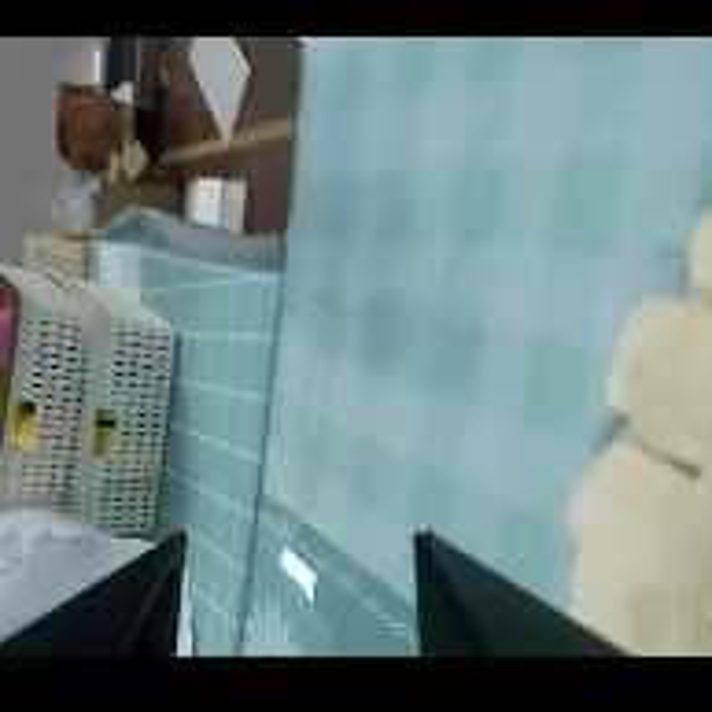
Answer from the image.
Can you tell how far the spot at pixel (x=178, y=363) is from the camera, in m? roughly 0.889 m
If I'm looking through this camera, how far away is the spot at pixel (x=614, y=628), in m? roughly 0.345 m
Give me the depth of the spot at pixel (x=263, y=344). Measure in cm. roughly 69.2 cm
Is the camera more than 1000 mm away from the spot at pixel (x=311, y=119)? no
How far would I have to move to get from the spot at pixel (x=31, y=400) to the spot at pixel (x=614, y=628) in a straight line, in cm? roughly 62.0 cm
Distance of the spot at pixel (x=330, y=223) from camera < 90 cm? yes
